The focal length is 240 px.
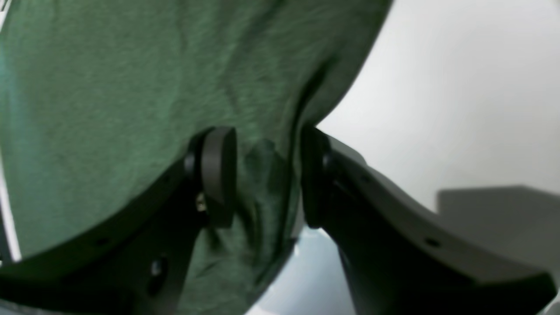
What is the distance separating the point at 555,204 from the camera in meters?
0.082

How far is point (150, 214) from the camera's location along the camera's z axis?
66 mm

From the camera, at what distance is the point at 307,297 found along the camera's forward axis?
0.126 m

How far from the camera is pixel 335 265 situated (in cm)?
11.7

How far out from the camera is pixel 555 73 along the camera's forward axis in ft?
0.261

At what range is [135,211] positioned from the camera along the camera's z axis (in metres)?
0.067

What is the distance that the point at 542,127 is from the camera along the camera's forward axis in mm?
82

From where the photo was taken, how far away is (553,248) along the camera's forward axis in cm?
8.3

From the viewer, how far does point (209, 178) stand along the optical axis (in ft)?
0.277
